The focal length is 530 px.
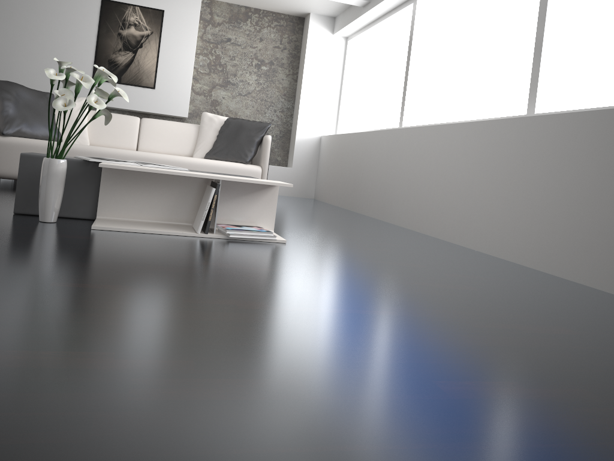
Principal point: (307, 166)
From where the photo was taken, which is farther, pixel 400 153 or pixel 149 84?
pixel 149 84

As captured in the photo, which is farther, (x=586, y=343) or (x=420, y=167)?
(x=420, y=167)

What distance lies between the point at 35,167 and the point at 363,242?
1.86 meters

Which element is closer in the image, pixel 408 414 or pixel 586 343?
pixel 408 414

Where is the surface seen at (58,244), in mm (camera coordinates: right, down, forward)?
(-976, 302, 2073)

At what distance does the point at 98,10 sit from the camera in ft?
21.1

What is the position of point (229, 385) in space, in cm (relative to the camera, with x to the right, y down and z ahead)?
(-14, 40, 96)

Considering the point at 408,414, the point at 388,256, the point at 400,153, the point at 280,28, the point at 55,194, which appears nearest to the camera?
the point at 408,414

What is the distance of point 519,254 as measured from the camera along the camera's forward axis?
3078mm

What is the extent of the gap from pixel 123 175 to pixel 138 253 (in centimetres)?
86

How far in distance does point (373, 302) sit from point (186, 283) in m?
0.61

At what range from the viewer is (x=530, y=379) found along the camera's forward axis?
1.18 metres

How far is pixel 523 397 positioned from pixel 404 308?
0.64 m

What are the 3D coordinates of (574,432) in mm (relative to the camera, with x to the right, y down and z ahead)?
(475, 471, 939)

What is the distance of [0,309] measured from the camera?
123cm

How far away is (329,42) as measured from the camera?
724cm

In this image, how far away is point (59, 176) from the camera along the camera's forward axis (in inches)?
101

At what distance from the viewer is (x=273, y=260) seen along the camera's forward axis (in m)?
2.26

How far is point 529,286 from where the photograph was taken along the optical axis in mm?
2386

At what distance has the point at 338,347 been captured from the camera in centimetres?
124

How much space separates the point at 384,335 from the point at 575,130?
1939mm

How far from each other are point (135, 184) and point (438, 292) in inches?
66.3

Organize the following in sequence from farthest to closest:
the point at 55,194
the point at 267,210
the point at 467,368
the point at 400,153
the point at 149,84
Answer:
the point at 149,84
the point at 400,153
the point at 267,210
the point at 55,194
the point at 467,368
